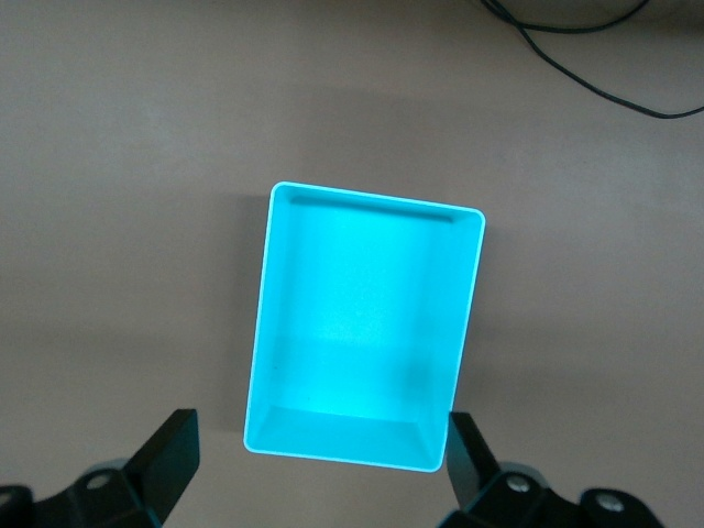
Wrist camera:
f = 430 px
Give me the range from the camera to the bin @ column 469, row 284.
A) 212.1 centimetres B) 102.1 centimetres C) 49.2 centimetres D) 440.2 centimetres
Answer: C) 49.2 centimetres
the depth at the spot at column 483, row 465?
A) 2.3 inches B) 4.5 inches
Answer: B) 4.5 inches
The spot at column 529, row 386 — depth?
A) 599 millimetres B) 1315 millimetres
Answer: A) 599 millimetres
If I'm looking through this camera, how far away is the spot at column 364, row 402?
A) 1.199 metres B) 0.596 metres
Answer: B) 0.596 metres
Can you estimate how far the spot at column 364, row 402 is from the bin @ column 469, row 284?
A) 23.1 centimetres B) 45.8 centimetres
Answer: A) 23.1 centimetres
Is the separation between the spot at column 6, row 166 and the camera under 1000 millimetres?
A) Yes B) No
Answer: A) Yes
